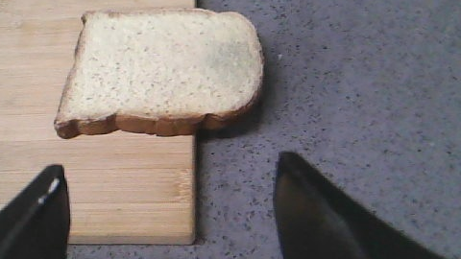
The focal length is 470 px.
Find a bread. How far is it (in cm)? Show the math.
Location: (161, 71)
Endpoints: (69, 74), (262, 70)
Span in pixels = sqrt((262 - 69)^2 + (74 - 70)^2) = 193 px
Real span ≈ 13.4 cm
Depth = focal length * real span / span in pixels = 470 * 13.4 / 193 = 32.6 cm
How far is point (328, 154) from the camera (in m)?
0.308
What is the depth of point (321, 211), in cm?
8.7
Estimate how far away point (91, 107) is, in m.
0.313
